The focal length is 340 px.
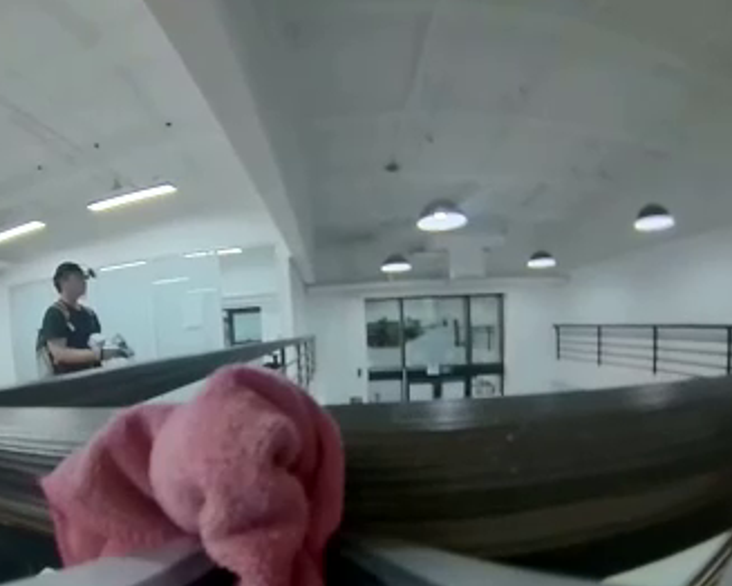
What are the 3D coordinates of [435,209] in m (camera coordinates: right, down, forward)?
(0.724, -0.866, 3.598)

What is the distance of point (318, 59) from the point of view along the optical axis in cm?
302.1

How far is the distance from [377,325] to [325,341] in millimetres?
1281

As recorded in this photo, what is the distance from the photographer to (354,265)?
7614 mm

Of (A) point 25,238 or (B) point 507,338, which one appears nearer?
(A) point 25,238

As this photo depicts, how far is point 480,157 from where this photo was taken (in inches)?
198.43

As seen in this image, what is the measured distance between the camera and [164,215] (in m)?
4.48

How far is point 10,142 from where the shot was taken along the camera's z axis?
2.42m

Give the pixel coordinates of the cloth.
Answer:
[222,475]

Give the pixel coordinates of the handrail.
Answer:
(580,457)

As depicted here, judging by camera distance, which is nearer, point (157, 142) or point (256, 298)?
point (157, 142)

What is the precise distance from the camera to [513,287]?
8235 millimetres

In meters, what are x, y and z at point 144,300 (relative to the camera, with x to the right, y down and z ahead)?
(-3.186, 0.012, 4.191)

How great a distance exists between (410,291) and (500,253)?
7.072 feet

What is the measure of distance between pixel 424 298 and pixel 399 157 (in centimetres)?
392.0

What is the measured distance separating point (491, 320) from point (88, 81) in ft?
28.35

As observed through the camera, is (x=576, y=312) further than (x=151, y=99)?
Yes

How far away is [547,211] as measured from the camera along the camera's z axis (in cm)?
675.4

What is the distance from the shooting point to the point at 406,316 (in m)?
8.04
